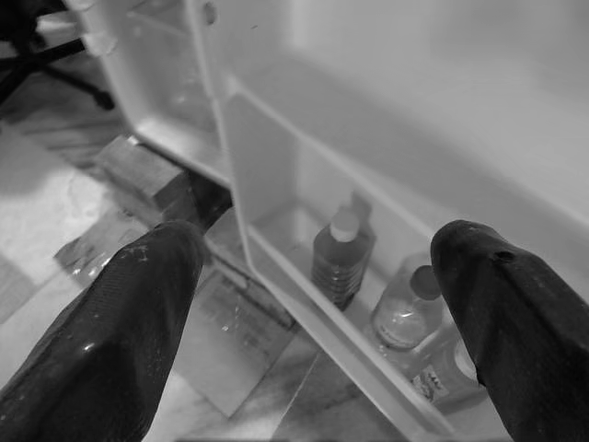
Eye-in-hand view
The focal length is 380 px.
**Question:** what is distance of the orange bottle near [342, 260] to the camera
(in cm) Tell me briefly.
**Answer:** It's roughly 42cm from the lens.

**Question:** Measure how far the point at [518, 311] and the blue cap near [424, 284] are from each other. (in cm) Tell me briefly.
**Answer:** About 32cm, straight-line.

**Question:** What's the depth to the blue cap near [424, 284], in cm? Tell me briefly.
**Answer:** I'd estimate 37cm.

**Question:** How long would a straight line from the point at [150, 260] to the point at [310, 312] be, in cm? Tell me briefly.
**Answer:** Straight line: 50cm.

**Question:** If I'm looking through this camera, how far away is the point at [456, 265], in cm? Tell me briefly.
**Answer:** Roughly 9cm.

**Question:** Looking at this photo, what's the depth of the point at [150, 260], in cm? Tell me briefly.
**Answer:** The camera is 7cm from the point at [150, 260].

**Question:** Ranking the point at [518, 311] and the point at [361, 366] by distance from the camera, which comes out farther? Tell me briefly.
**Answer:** Looks like the point at [361, 366].

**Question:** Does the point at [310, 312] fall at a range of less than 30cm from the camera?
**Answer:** Nope

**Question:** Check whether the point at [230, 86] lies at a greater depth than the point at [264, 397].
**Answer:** Nope

